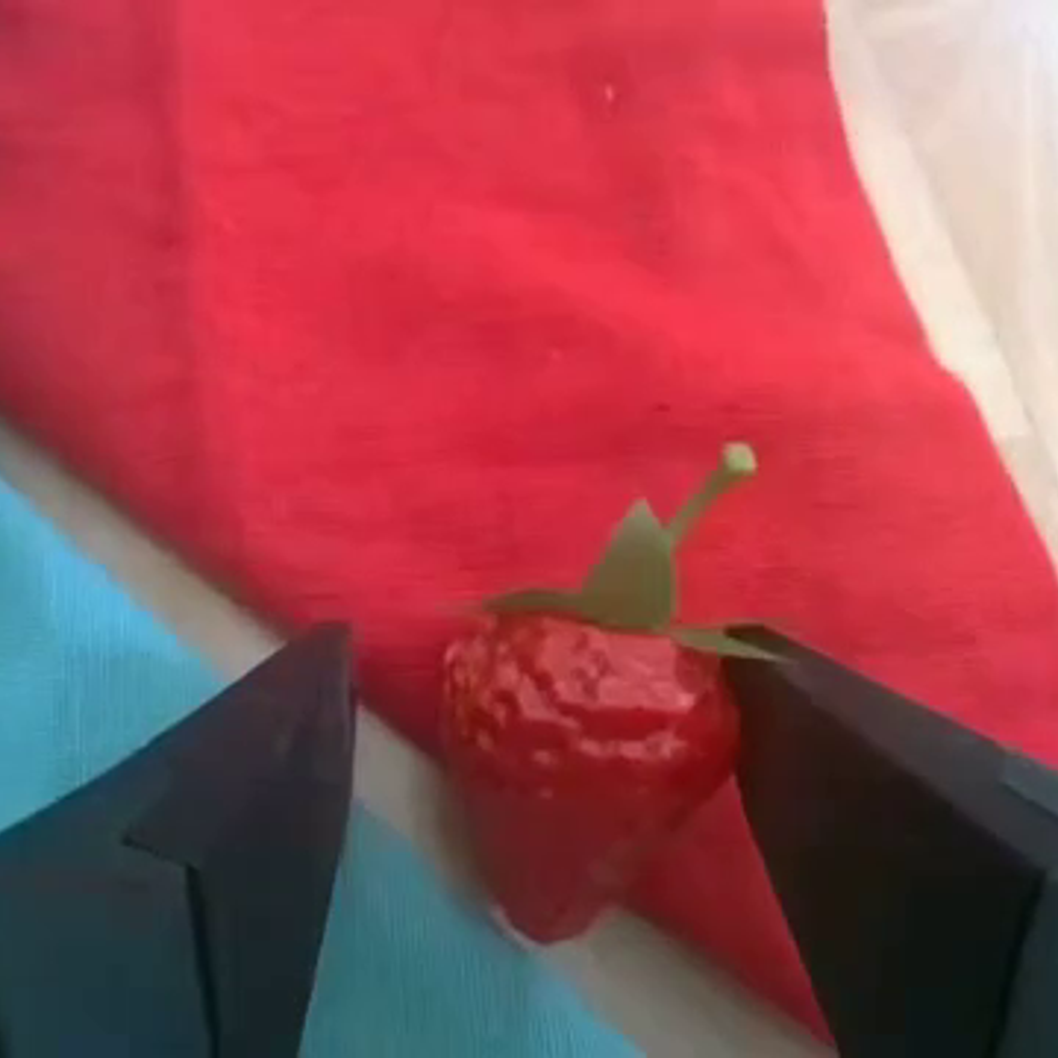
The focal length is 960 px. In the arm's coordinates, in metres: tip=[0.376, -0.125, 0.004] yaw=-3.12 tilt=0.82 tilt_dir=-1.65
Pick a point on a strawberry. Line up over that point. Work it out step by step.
Strawberry: at (589, 721)
Spot straight below the gripper: (524, 686)
Gap right in the image ≈ 0.003 m
Gap up in the image ≈ -0.008 m
Image right, in the arm's axes = (cos(yaw), sin(yaw)) = (cos(-3.12), sin(-3.12)) = (-1.000, -0.022)
Image up, in the arm's axes = (-sin(yaw), cos(yaw)) = (0.022, -1.000)
Move = gap right × image right + gap up × image up = 0.003 × (-1.000, -0.022) + (-0.008) × (0.022, -1.000) = (-0.003, 0.008) m
Target = tip + move = (0.376, -0.125) + (-0.003, 0.008) = (0.373, -0.117) m
Distance to move = √((-0.003)² + 0.008²) = 0.009 m
Lined up already (within 0.02 m)? 0.009 < 0.02, so yes
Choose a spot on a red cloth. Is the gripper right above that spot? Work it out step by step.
Red cloth: at (465, 268)
Spot straight below the gripper: (524, 686)
Gap right in the image ≈ -0.006 m
Gap up in the image ≈ 0.064 m
Image right, in the arm's axes = (cos(yaw), sin(yaw)) = (cos(-3.12), sin(-3.12)) = (-1.000, -0.022)
Image up, in the arm's axes = (-sin(yaw), cos(yaw)) = (0.022, -1.000)
Move = gap right × image right + gap up × image up = -0.006 × (-1.000, -0.022) + 0.064 × (0.022, -1.000) = (0.007, -0.064) m
Target = tip + move = (0.376, -0.125) + (0.007, -0.064) = (0.383, -0.189) m
Distance to move = √(0.007² + (-0.064)²) = 0.064 m
Lined up (within 0.02 m)? 0.064 ≥ 0.02, so no
